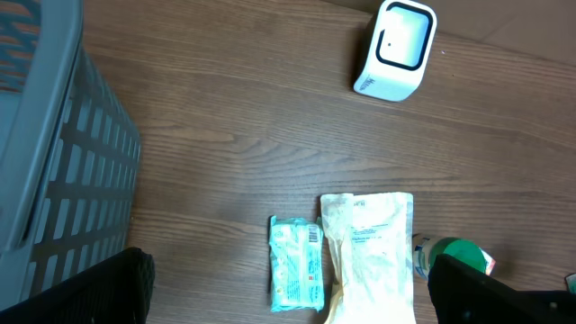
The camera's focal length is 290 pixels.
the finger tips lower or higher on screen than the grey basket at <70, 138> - lower
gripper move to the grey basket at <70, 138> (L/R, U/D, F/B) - 0.138 m to the left, 0.005 m up, 0.100 m forward
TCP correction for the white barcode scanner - 0.159 m to the right, 0.060 m up
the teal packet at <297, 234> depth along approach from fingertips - 0.248 m
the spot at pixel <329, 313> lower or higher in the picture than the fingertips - lower
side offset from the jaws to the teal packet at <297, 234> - 0.011 m to the right
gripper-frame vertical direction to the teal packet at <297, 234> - down
